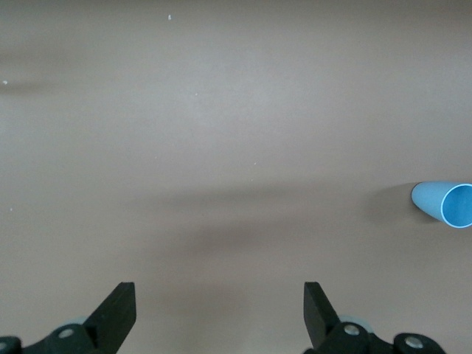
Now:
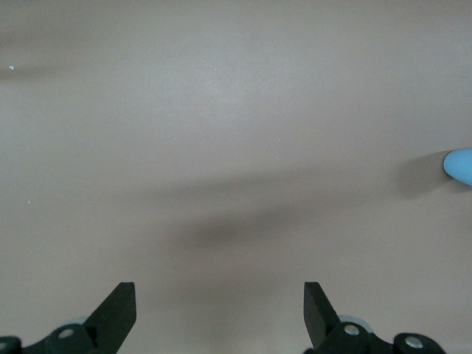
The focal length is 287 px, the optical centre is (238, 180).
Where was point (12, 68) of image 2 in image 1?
[5, 82]
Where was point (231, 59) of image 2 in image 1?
[212, 86]
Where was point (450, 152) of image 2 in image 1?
[417, 184]
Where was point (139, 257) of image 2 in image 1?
[114, 268]
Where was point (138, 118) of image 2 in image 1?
[121, 135]
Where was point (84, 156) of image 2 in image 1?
[68, 169]
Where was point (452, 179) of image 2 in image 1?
[418, 210]
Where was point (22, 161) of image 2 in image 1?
[8, 170]
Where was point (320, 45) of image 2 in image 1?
[297, 77]
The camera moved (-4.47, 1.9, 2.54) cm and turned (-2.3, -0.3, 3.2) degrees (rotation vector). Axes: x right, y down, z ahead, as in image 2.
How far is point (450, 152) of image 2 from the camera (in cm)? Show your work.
In image 1: (417, 184)
Lens distortion: small
Without the rotation = (417, 184) rotated by (2.3, 0.3, -3.2) degrees = (419, 162)
Disparity in x = 419 - 450 = -31 px
Pixels from centre = 419 - 238 = 181 px
Depth = (focal length * move right - pixels from centre * move ahead) / disparity = (287 * (-4.47) - 181 * 2.54) / (-31) = (-1282.89 - 459.74) / (-31) = -1742.63 / (-31) = 56.2 cm
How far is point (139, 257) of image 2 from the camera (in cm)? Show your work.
In image 1: (114, 268)
Lens distortion: small
Without the rotation = (114, 268) rotated by (2.3, 0.3, -3.2) degrees = (122, 262)
Disparity in x = 122 - 139 = -17 px
Pixels from centre = 122 - 238 = -116 px
Depth = (focal length * move right - pixels from centre * move ahead) / disparity = (287 * (-4.47) - (-116) * 2.54) / (-17) = (-1282.89 - (-294.64)) / (-17) = -988.25 / (-17) = 58.1 cm
